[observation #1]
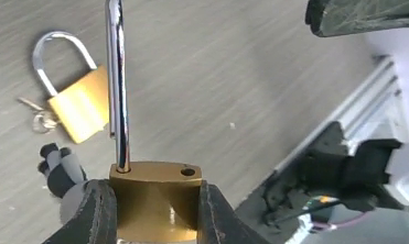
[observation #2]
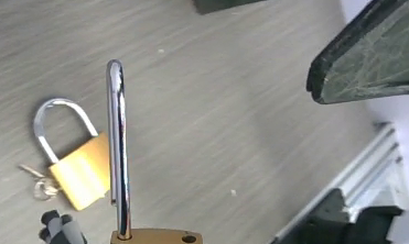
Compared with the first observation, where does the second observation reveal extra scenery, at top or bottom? Top.
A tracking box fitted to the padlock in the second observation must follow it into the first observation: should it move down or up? Up.
